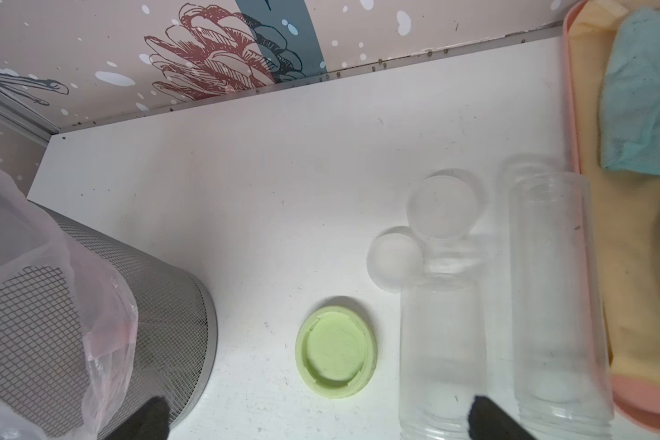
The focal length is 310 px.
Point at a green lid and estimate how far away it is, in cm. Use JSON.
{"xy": [337, 350], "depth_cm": 30.1}
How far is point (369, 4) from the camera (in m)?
0.372
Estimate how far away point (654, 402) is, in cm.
21.8
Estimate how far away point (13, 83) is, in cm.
56.3
